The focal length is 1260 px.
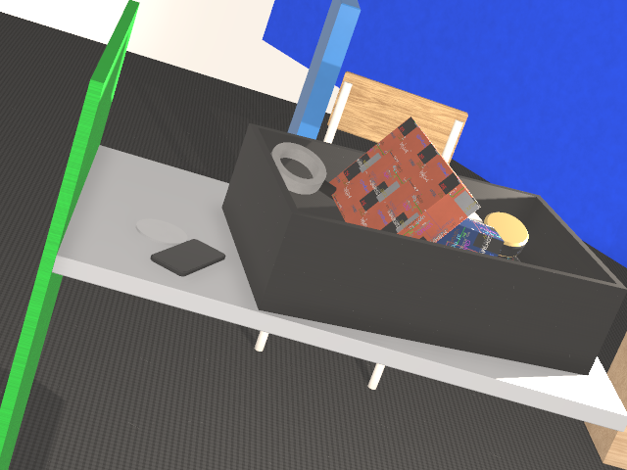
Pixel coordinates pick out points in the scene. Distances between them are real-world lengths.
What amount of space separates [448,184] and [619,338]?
3.317 meters

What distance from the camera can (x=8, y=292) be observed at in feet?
12.437

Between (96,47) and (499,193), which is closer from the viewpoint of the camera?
(499,193)

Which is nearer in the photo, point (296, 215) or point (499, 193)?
point (296, 215)

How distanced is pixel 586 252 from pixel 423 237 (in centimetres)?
36.2

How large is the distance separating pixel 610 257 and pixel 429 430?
8.281 ft

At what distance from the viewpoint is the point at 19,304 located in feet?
12.289

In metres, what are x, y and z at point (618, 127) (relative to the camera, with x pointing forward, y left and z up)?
(6.047, -1.466, 0.515)

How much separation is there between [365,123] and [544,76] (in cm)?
250.4

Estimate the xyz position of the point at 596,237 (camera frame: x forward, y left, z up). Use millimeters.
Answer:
(6147, -1380, -12)

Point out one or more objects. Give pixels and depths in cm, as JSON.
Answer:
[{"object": "box", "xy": [404, 188], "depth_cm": 209.3}, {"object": "can", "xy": [508, 232], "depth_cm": 222.4}]

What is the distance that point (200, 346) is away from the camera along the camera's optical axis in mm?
3876

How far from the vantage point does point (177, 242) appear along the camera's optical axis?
6.871 feet

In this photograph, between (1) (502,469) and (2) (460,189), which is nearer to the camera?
(2) (460,189)

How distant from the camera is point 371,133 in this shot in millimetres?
4109

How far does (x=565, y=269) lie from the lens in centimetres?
227.0

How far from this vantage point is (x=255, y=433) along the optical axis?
3508 mm

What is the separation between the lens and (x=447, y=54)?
6813 mm
